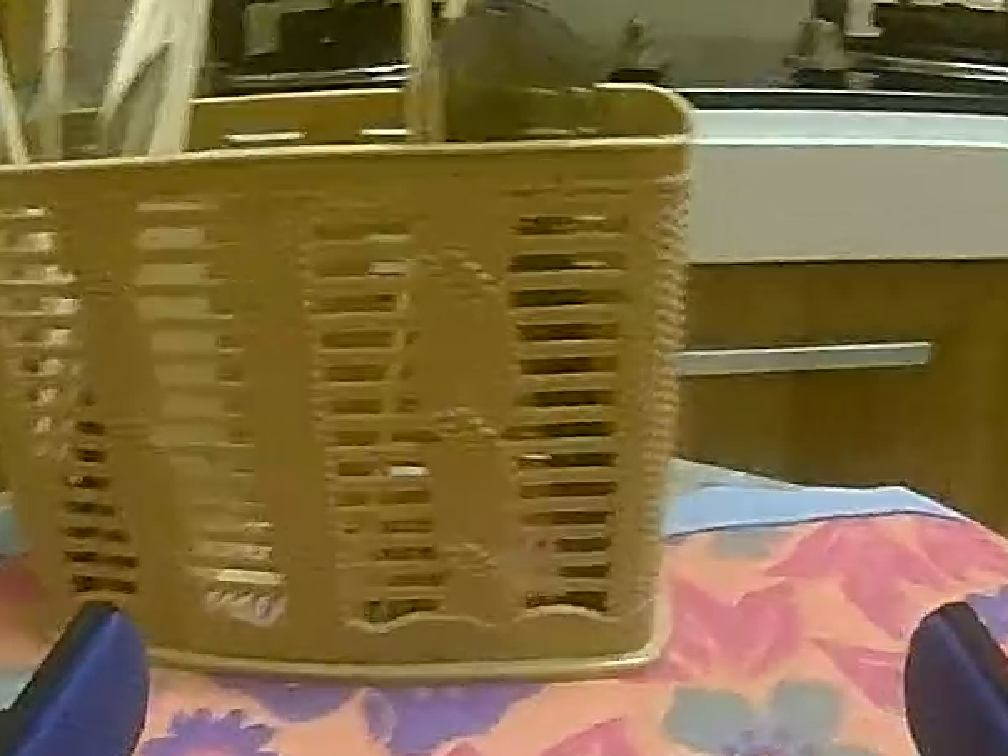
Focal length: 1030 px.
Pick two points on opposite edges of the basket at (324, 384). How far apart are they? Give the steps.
True span ~ 16.2 cm
Edge pixels: (313, 97), (324, 678)
Span in pixels = sqrt((324 - 313)**2 + (678 - 97)**2) = 581 px
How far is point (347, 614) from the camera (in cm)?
26.1
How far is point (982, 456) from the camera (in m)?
0.47
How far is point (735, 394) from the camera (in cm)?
44.4
